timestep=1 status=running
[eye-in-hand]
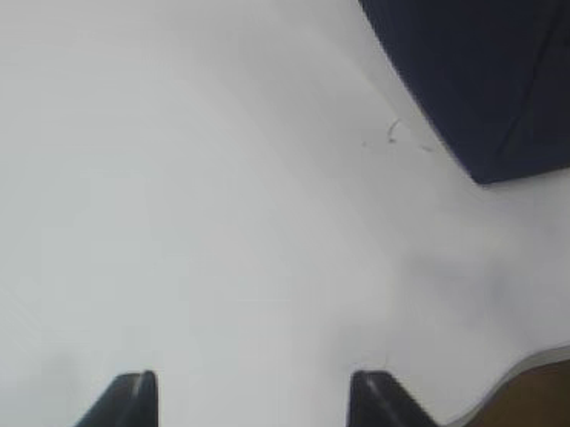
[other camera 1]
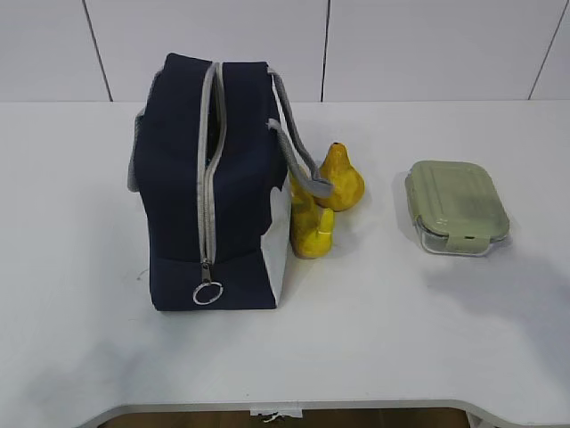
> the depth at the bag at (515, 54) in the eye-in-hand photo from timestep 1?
It's roughly 0.352 m from the lens.
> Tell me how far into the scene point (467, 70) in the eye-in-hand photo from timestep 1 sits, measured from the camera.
About 0.389 m from the camera.
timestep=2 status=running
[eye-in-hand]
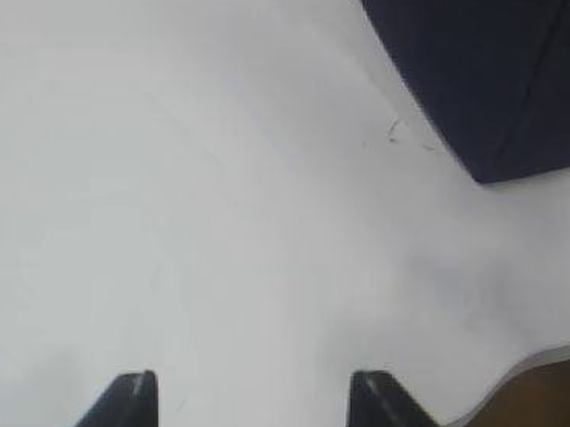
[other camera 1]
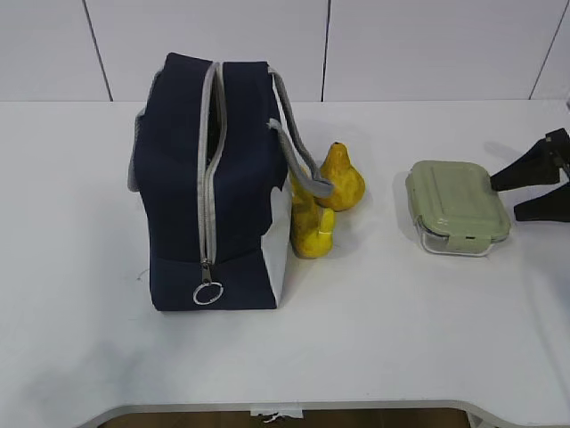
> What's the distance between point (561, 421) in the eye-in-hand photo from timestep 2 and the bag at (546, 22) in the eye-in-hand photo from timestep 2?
~0.830 m
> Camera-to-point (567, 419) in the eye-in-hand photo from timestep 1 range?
Depth: 1.034 m.
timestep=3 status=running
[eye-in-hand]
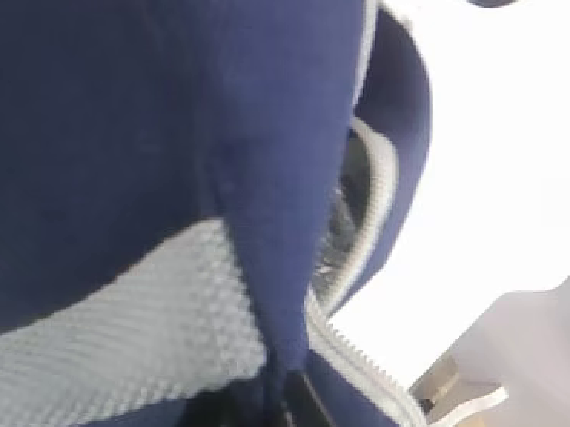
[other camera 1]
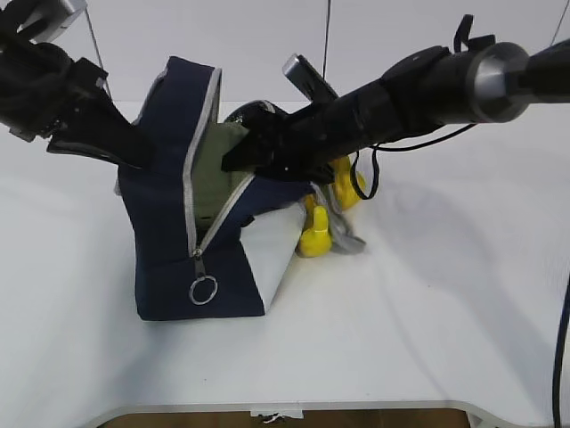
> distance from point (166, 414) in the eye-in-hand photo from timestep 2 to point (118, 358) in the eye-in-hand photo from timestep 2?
I'd say 0.037 m.
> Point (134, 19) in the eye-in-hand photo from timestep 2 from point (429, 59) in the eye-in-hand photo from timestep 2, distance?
0.208 m
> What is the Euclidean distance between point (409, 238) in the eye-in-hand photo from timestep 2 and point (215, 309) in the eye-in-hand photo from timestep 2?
I get 0.110 m.
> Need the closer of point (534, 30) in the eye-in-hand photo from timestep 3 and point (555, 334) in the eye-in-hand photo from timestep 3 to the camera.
The closer one is point (534, 30) in the eye-in-hand photo from timestep 3.
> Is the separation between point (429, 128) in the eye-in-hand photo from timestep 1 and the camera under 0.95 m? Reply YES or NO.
YES
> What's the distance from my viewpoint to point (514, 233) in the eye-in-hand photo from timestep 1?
It's about 0.408 m away.
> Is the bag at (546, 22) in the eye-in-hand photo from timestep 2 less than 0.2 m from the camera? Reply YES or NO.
NO
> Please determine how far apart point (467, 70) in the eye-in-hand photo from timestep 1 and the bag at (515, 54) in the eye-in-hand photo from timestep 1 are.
Somewhere around 0.039 m.
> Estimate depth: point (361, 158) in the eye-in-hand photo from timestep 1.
Somewhere near 0.438 m.
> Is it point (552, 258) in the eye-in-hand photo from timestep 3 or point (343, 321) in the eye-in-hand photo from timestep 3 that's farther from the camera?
Point (552, 258) in the eye-in-hand photo from timestep 3 is more distant.
